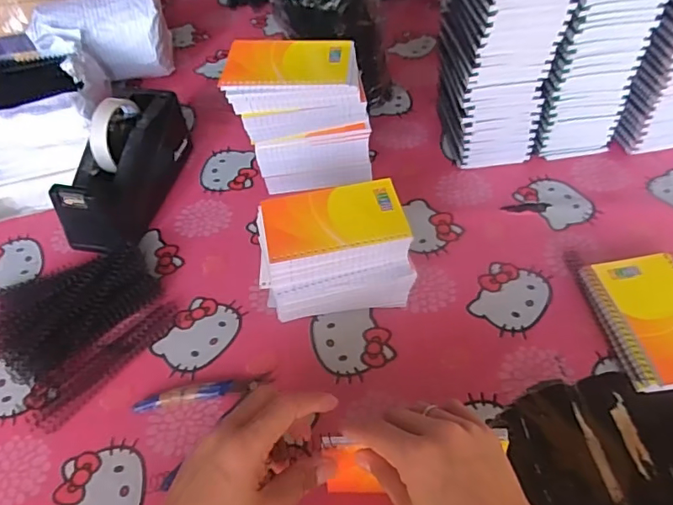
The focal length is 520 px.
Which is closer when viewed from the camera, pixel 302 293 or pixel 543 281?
pixel 302 293

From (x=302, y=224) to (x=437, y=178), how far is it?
0.795ft

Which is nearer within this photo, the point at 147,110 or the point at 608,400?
the point at 608,400

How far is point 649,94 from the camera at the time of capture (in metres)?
0.607

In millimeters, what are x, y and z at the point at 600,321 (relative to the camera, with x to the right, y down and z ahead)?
(252, 66, 498)

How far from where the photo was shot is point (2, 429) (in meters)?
0.475

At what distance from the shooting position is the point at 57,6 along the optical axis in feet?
2.539

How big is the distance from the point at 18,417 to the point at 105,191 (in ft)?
0.768

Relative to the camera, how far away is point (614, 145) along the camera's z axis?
0.672m

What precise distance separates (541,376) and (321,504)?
8.88 inches

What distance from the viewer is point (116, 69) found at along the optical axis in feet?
2.643

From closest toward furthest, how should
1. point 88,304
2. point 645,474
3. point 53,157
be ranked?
point 645,474 < point 88,304 < point 53,157

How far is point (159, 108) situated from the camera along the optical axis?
64.2 cm

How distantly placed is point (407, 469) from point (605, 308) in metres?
0.287

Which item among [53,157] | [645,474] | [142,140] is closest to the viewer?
[645,474]

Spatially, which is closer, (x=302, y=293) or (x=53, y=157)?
(x=302, y=293)

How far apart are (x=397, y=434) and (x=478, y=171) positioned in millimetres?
419

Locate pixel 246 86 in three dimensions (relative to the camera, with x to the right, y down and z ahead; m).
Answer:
(-0.092, -0.169, 0.531)

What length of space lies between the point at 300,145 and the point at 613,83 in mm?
366

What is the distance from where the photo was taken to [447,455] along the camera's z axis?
1.029ft

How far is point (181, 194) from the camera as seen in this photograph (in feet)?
2.202

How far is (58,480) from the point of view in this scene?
0.444 m

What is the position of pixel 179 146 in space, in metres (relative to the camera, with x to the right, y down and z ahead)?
(-0.205, -0.139, 0.681)
